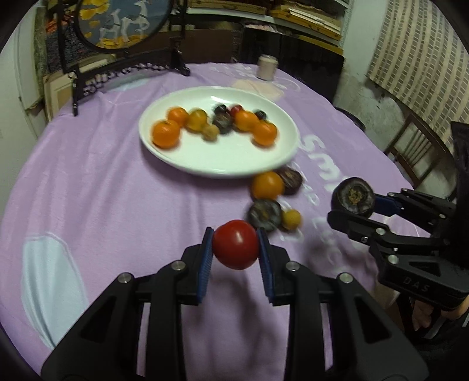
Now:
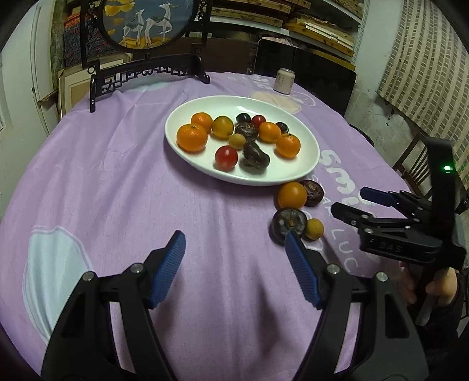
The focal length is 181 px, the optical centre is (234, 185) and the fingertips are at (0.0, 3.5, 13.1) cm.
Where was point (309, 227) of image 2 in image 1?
[286, 217]
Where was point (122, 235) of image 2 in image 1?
[102, 234]
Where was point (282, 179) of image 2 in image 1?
[257, 169]
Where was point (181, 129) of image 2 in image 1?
[153, 126]
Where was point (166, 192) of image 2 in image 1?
[142, 190]
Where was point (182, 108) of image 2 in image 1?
[158, 104]
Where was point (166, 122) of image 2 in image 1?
[140, 119]
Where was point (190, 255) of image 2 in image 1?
[164, 251]
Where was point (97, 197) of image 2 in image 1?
[80, 200]
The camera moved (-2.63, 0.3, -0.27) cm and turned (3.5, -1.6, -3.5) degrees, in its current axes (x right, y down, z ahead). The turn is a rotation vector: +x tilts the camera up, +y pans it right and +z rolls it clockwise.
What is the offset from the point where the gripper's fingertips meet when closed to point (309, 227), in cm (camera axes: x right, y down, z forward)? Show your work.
In image 1: (286, 217)
Lens distortion: too large to triangulate
Estimated depth ≈ 18.5 cm
Right of the camera ≈ 8.4 cm
Down from the camera ≈ 4.6 cm
From the fingertips = (right, down, depth) - fingertips = (8.4, 4.6, 18.5) - (0.0, 3.5, 13.1) = (8.4, 1.1, 5.4) cm
Between the fingers? no
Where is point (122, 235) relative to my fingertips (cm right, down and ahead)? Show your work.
In image 1: (102, 234)
Lens distortion: too large to triangulate
Estimated depth ≈ 15.4 cm
Right of the camera ≈ -11.5 cm
Down from the camera ≈ 5.1 cm
From the fingertips = (right, down, depth) - fingertips = (-11.5, 5.1, 15.4) - (0.0, 3.5, 13.1) = (-11.5, 1.6, 2.3) cm
Between the fingers? no
